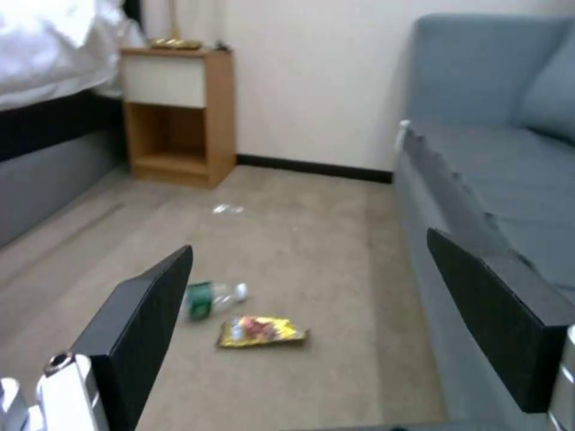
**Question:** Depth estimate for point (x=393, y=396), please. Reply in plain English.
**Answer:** That's 57.7cm.

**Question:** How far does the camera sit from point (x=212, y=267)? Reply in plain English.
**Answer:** The depth is 88.2cm.

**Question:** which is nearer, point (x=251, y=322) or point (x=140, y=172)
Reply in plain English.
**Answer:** Pretty sure it's point (x=251, y=322).

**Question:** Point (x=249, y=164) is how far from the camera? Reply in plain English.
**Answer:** Estimated at 160.3cm.

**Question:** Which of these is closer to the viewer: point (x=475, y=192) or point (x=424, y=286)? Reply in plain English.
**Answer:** Point (x=475, y=192) is nearer the lens.

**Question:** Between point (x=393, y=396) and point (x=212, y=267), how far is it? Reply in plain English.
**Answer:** Just about 55.0cm.

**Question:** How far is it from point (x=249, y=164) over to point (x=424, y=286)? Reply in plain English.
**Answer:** I'd say 111.5cm.

